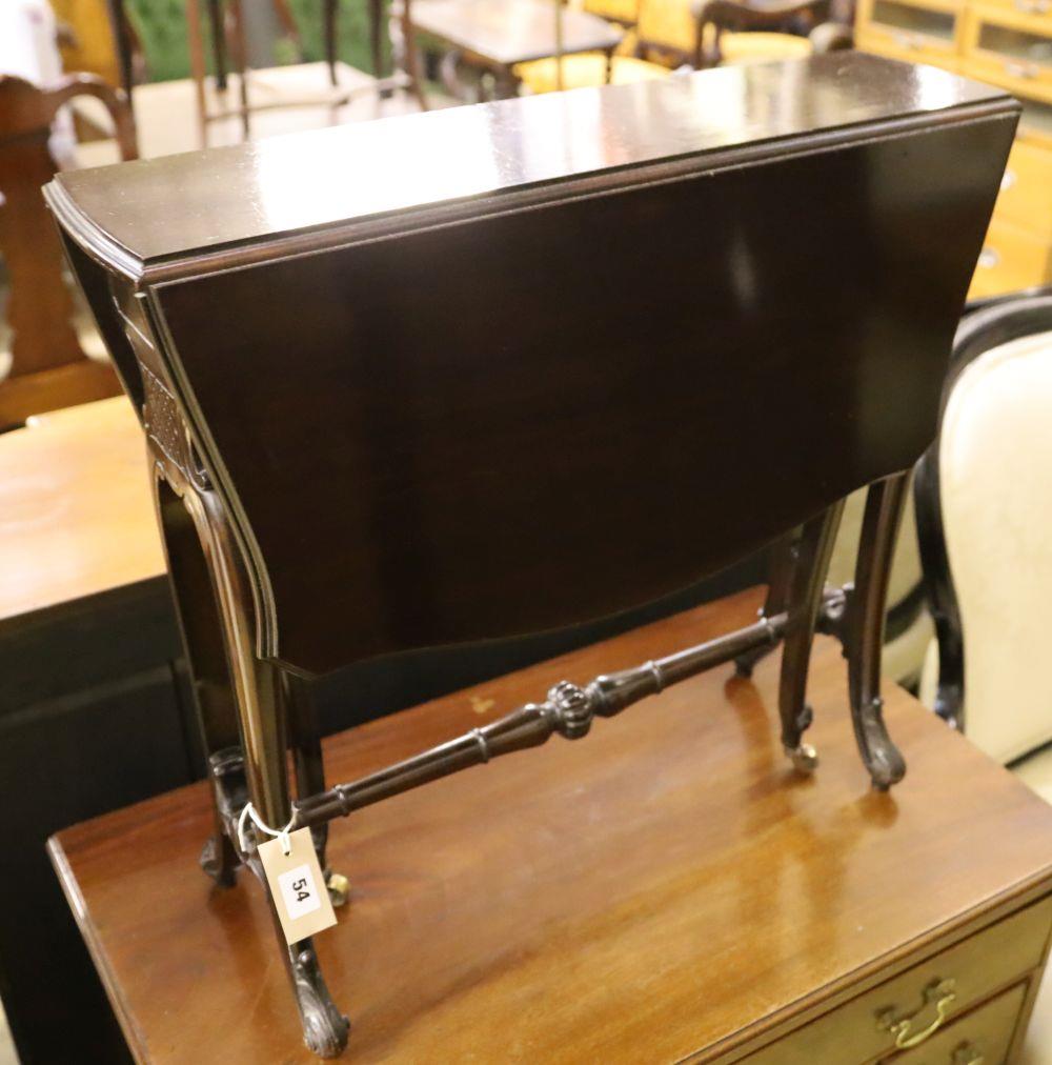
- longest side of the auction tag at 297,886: 0.3 feet
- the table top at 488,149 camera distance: 4.4 feet
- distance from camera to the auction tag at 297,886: 4.7 feet
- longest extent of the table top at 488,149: 2.2 feet
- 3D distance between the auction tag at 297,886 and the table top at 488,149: 1.9 feet
